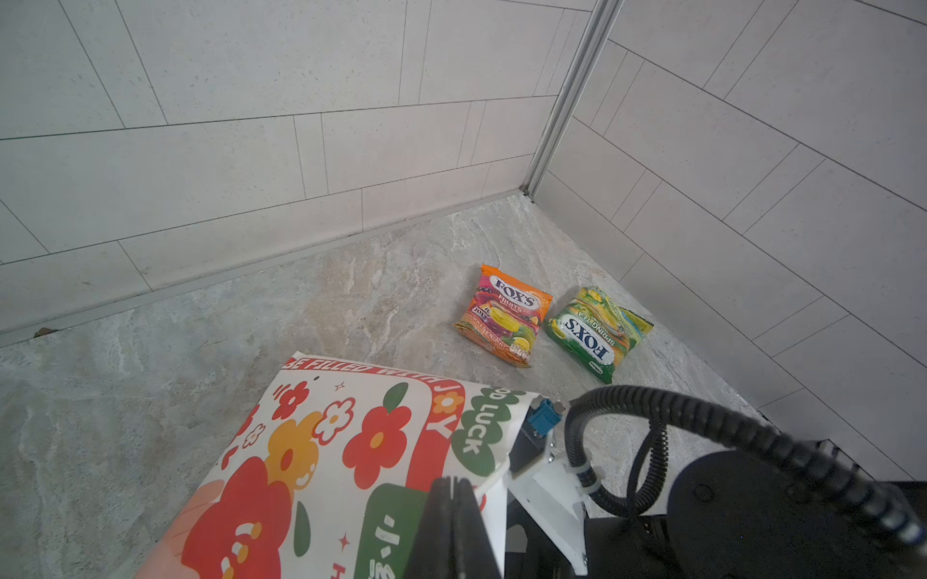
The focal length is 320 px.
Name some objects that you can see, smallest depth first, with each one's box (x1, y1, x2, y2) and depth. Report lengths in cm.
orange candy bag: [454, 264, 552, 368], 53.0 cm
green candy bag: [544, 287, 653, 384], 54.6 cm

